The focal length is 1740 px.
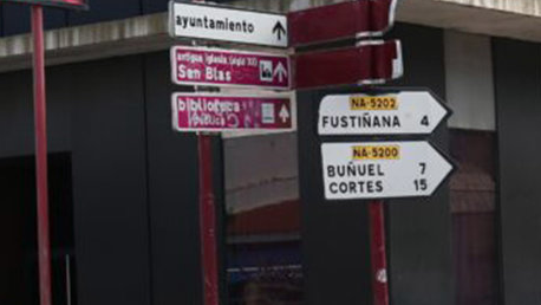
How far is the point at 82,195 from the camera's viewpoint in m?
16.5

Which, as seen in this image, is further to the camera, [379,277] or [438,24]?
[438,24]

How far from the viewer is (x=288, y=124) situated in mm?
13119

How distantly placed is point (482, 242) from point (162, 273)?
9.98 feet

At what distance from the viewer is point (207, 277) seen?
41.7 ft

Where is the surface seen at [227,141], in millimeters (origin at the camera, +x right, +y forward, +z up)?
(-393, 15824, 102)

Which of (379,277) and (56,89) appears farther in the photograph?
(56,89)

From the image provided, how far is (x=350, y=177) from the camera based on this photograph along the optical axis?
42.2ft

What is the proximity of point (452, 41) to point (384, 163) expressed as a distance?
3.38 meters

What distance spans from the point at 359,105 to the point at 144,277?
155 inches

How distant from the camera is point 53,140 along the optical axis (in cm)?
1675

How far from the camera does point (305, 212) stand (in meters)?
15.2

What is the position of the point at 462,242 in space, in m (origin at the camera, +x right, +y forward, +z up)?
(1.77, 16.20, -0.84)

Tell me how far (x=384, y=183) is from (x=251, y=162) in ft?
9.36

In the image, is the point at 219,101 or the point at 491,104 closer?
the point at 219,101

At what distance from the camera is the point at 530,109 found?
56.7ft

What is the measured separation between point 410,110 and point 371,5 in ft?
2.82

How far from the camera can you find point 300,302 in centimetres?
1536

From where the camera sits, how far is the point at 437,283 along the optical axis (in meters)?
15.5

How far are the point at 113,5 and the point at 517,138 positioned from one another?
416cm

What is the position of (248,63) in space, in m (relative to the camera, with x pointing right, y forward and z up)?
(-0.16, 12.88, 0.66)
